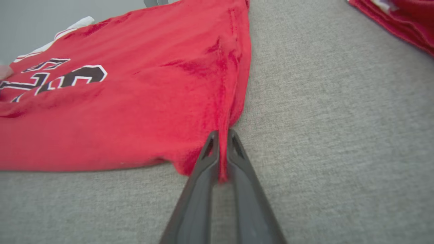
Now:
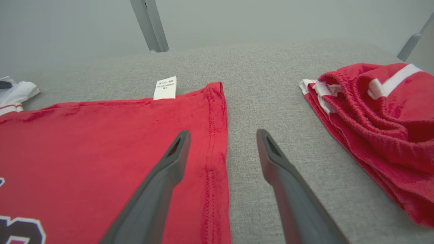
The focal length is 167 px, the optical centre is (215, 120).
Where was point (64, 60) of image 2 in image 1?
hidden
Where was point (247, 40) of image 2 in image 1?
out of view
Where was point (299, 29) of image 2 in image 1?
out of view
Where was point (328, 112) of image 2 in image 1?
[387, 9]
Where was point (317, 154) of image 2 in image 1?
[381, 58]
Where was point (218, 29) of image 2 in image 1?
out of view
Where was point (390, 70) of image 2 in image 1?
out of view
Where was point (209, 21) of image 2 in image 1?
out of view
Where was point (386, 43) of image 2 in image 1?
out of view
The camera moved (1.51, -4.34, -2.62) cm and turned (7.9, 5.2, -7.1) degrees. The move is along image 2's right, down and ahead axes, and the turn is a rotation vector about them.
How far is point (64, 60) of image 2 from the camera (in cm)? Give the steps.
In image 1: hidden, so can't triangulate
Depth by eye ≈ 63.6 cm
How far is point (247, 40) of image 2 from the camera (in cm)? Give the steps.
In image 1: out of view, so can't triangulate
Depth by eye ≈ 58.9 cm
